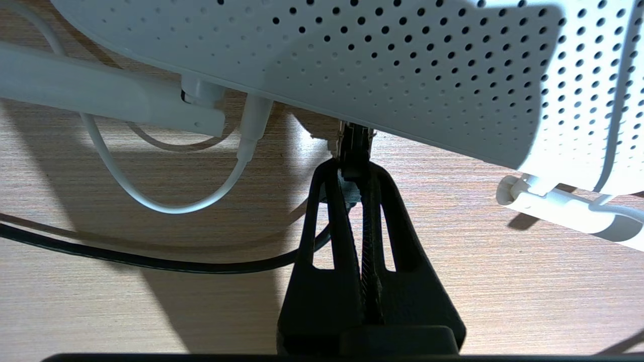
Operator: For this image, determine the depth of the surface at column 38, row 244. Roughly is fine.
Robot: The depth is 16 centimeters.
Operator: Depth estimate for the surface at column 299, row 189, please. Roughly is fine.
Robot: Maybe 16 centimeters.
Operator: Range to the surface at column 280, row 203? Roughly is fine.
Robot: Looks like 16 centimeters.
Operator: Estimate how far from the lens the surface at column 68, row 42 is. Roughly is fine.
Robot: Depth: 12 centimeters.
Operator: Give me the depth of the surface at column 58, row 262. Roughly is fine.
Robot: That's 17 centimeters.
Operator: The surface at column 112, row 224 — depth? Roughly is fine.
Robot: Roughly 16 centimeters.
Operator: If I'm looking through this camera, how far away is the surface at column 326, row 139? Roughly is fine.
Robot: Depth: 15 centimeters.
